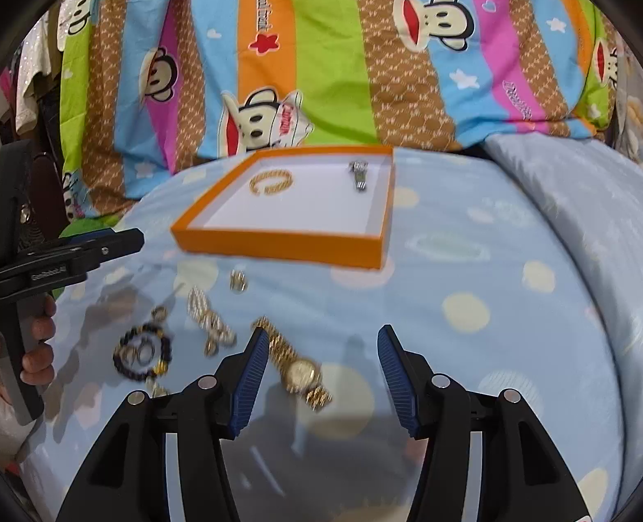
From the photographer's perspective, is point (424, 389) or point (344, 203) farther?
point (344, 203)

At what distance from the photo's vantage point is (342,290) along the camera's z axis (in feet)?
0.592

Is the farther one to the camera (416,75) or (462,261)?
(416,75)

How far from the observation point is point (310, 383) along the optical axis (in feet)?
0.427

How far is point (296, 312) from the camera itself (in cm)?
17.2

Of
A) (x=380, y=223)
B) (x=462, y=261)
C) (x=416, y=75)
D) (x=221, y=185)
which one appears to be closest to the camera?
(x=462, y=261)

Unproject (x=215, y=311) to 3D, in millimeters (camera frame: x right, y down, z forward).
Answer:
(-82, 38, 182)

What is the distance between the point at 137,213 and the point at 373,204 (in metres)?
0.390

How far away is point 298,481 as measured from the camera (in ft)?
0.302

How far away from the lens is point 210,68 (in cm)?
41.3

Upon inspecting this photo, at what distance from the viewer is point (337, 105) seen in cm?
43.0

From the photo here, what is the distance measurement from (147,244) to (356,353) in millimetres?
295

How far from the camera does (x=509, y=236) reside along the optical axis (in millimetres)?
195

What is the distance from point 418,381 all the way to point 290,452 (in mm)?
83

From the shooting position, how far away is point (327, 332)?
6.18 inches

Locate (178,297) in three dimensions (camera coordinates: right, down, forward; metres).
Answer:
(-0.128, 0.032, 0.200)

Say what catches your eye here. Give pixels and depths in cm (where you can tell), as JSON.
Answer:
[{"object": "bead bracelet", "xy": [143, 356]}, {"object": "small earring", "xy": [237, 281], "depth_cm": 20.0}, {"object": "tray", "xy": [280, 242], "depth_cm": 19.6}, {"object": "gold watch", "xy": [302, 369], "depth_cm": 13.7}, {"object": "bangle", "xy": [272, 180]}]

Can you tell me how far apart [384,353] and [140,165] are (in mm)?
741
